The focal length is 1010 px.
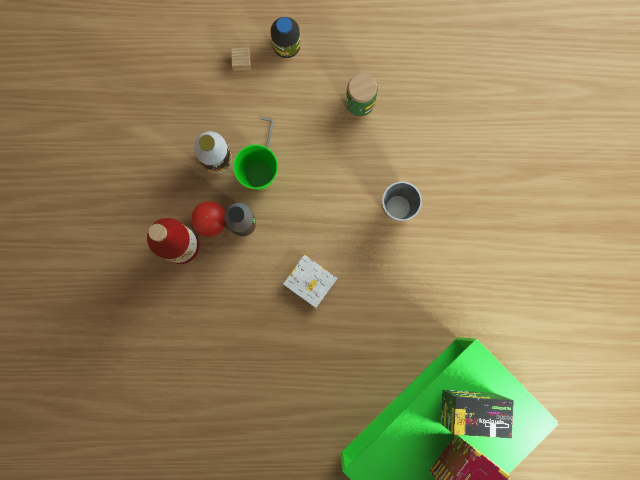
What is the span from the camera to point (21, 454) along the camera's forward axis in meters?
2.043

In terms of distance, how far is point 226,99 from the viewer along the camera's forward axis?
2105 mm

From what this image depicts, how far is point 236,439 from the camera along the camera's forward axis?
204.5 cm

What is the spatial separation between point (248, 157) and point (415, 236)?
0.380 meters

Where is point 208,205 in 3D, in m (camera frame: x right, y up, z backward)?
(-0.224, 0.069, -2.027)

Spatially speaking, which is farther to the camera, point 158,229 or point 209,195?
point 209,195

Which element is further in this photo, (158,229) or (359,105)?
(359,105)

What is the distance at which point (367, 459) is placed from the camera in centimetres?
178.5

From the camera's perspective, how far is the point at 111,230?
2.082 m

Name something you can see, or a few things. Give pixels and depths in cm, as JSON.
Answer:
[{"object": "box", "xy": [310, 281], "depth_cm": 204.5}]

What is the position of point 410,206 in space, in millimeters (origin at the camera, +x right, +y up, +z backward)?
(186, 69, -2073)

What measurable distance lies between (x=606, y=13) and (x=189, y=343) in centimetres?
111.1

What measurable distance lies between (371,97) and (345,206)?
0.801ft

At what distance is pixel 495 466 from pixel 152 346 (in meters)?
0.802

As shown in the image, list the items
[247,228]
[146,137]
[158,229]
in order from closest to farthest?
[158,229] < [247,228] < [146,137]

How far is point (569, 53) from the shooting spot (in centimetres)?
211.1

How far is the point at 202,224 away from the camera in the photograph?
6.624 ft

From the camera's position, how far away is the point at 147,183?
2.090 m
